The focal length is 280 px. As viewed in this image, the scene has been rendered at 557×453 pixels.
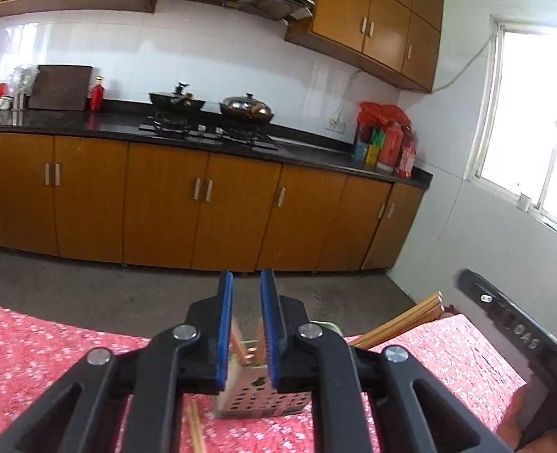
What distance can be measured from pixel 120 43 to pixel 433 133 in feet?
7.403

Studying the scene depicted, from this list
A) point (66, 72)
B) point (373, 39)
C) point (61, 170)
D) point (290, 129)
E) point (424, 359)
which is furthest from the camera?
point (290, 129)

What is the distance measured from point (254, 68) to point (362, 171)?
958 millimetres

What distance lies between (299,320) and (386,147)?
203.2 cm

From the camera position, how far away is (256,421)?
31.6cm

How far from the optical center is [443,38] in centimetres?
155.5

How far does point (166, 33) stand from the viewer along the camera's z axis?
133.2 cm

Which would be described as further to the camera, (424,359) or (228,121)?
(228,121)

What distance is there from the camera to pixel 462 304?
1.545 m

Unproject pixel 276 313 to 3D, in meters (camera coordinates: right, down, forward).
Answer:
(0.000, 0.028, 0.088)

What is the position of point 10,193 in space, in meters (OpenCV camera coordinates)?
(-1.337, -0.144, 0.924)

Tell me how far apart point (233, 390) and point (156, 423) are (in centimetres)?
27.1

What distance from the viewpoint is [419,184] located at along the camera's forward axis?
1818 millimetres

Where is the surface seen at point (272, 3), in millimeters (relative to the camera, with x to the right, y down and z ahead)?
(5, -1258, 1230)

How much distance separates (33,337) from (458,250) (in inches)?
81.51

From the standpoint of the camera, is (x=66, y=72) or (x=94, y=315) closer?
(x=94, y=315)

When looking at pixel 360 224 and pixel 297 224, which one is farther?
pixel 360 224

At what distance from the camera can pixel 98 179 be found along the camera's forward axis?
1097 millimetres

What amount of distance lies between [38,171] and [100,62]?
823 millimetres

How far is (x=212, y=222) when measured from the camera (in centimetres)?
141.8

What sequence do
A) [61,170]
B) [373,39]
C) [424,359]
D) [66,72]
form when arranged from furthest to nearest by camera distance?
[373,39]
[66,72]
[61,170]
[424,359]

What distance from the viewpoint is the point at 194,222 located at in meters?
1.381

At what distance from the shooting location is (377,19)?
137.6 cm
